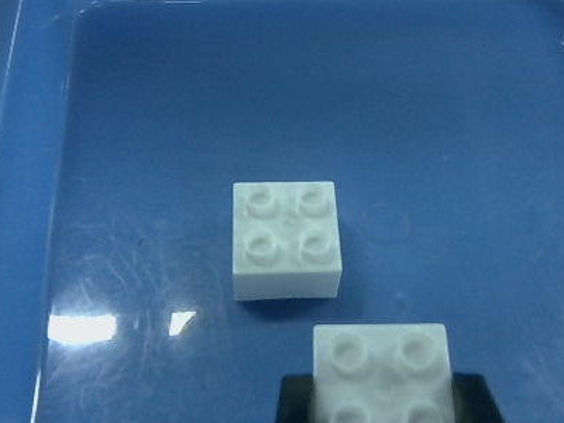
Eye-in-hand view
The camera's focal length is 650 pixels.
Q: Pixel x=542, y=0 vs pixel x=58, y=254, which is nearer the lens?
A: pixel x=58, y=254
Q: Work out how far pixel x=532, y=168 is from the camera's viewpoint. Measure in mm. Leave out the unit.
A: 234
Q: How far is pixel x=336, y=27 from where the picture was taken? Measure in mm. Leave out the unit.
A: 270
